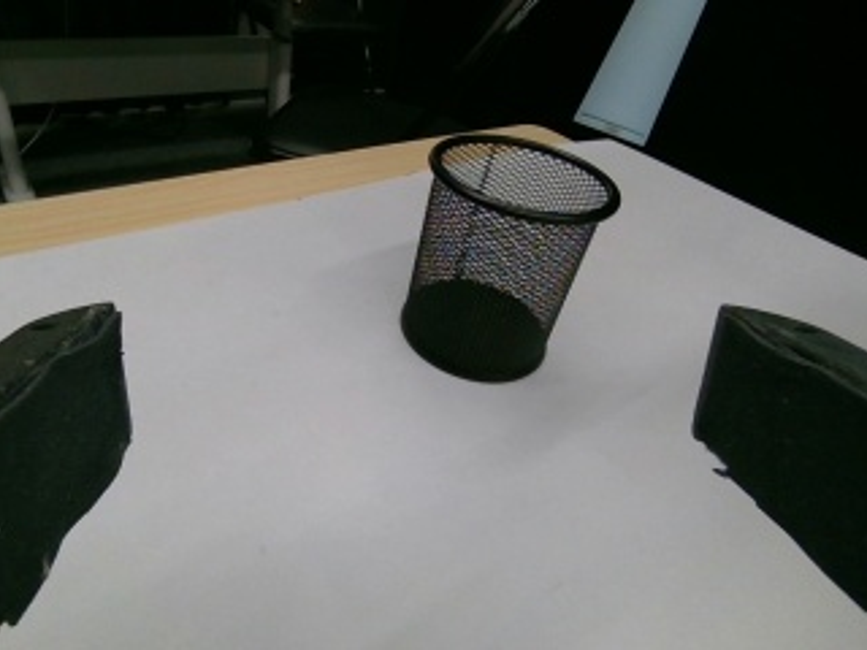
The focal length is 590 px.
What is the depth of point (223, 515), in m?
0.225
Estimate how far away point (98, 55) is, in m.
1.437
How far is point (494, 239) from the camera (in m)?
0.258
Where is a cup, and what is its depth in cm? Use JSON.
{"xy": [532, 223], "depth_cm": 24.8}
